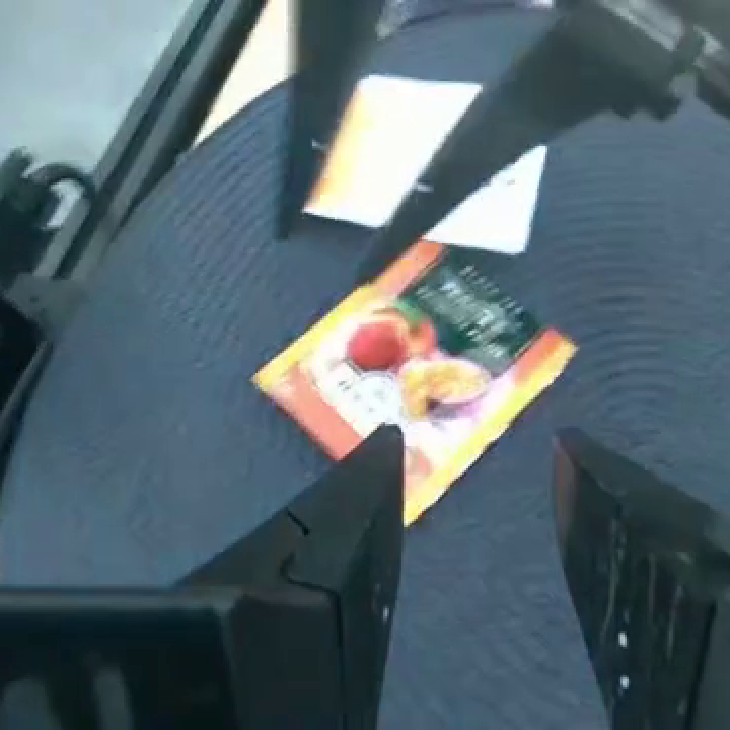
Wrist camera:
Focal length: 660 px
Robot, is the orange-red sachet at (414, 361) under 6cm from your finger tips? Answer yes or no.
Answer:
No.
